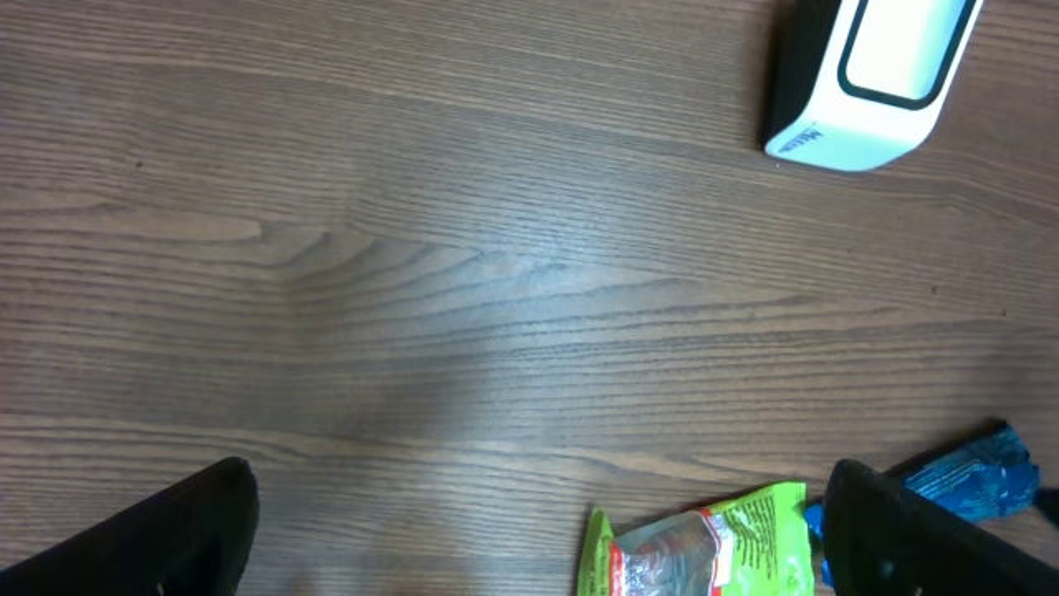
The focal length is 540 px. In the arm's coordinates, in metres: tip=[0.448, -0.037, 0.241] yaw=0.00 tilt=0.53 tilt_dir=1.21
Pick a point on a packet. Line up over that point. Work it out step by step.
Packet: pixel (725, 548)
Where the gripper would land: (451, 366)
Gap right in the picture: about 0.177 m
Gap up in the picture: about -0.120 m
Picture right, in the arm's axes = (cos(yaw), sin(yaw)) = (cos(0.00), sin(0.00)) = (1.000, 0.000)
Picture up, in the arm's axes = (-sin(yaw), cos(yaw)) = (0.000, 1.000)
Move = gap right * picture right + gap up * picture up = 0.177 * (1.000, 0.000) + (-0.120) * (0.000, 1.000) = (0.177, -0.120) m
New position = tip + move = (0.448, -0.037) + (0.177, -0.120) = (0.625, -0.157) m
Length of the move = sqrt(0.177^2 + (-0.120)^2) = 0.214 m
Lined up before moving (within 0.02 m)? 0.214 >= 0.02, so no
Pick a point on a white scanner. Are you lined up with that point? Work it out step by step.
White scanner: pixel (869, 50)
Where the gripper would land: (451, 366)
Gap right in the picture: about 0.240 m
Gap up in the picture: about 0.191 m
Picture right, in the arm's axes = (cos(yaw), sin(yaw)) = (cos(0.00), sin(0.00)) = (1.000, 0.000)
Picture up, in the arm's axes = (-sin(yaw), cos(yaw)) = (0.000, 1.000)
Move = gap right * picture right + gap up * picture up = 0.240 * (1.000, 0.000) + 0.191 * (0.000, 1.000) = (0.240, 0.191) m
New position = tip + move = (0.448, -0.037) + (0.240, 0.191) = (0.688, 0.154) m
Length of the move = sqrt(0.240^2 + 0.191^2) = 0.307 m
Lined up (within 0.02 m)? 0.307 >= 0.02, so no
